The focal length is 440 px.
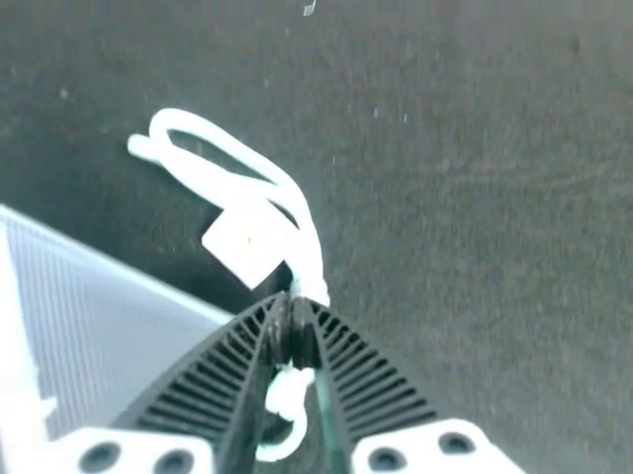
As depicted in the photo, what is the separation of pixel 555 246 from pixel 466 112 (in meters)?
0.077

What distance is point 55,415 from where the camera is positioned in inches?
5.86

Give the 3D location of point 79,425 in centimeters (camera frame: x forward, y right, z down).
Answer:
(14.8, -8.2, 6.3)

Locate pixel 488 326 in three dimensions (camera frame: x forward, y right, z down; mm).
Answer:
(183, 66, 37)

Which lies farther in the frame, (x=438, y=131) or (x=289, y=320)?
(x=438, y=131)

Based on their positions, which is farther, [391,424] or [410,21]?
[410,21]

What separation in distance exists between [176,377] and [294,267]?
0.287 feet

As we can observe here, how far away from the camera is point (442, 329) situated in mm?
180

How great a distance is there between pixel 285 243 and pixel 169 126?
73 millimetres

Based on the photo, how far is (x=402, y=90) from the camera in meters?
0.221

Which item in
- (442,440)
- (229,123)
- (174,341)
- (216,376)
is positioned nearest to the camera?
(442,440)

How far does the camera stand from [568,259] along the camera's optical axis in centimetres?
20.0

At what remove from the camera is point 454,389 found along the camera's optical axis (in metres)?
0.172

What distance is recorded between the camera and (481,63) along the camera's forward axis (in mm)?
236

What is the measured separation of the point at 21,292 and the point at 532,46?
26.9 cm

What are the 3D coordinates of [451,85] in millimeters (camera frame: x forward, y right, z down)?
(227, 63, -77)

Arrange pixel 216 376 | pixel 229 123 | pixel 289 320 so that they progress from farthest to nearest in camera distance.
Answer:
pixel 229 123 > pixel 289 320 > pixel 216 376

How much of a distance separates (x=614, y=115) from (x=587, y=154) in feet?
0.111

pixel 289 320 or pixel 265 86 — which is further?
pixel 265 86

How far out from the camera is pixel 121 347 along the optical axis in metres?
0.159

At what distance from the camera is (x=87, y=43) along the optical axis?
0.671 feet

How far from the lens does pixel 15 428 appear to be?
0.477 feet

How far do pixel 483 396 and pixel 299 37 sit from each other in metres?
0.186
